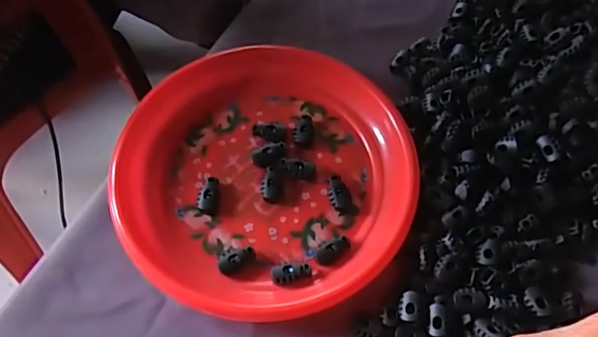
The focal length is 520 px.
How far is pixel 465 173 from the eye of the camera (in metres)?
0.397

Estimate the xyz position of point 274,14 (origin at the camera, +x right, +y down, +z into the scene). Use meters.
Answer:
(-0.024, -0.152, 0.510)

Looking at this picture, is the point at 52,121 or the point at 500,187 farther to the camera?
the point at 52,121

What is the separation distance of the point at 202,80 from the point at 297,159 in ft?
0.351

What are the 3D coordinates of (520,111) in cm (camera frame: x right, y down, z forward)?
(17.7, -4.6, 41.3)

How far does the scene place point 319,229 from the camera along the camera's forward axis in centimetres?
39.8

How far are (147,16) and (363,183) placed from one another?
0.400m

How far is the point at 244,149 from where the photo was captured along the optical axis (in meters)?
0.431

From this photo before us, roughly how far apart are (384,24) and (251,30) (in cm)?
12.9

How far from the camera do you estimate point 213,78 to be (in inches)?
17.54

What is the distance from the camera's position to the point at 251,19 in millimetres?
511

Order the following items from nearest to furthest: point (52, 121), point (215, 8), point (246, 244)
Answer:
point (246, 244) → point (215, 8) → point (52, 121)

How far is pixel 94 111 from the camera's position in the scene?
782 millimetres

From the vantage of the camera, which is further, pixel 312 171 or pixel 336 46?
pixel 336 46

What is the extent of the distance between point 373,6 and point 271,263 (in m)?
0.278

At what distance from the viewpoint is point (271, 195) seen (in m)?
0.410

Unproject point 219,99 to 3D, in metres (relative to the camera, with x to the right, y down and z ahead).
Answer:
(-0.069, -0.060, 0.448)

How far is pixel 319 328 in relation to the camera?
0.365 m

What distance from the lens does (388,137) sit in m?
0.414

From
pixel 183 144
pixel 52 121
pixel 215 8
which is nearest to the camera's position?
pixel 183 144

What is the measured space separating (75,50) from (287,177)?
16.79 inches

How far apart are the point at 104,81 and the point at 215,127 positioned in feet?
1.296

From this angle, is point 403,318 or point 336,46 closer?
point 403,318
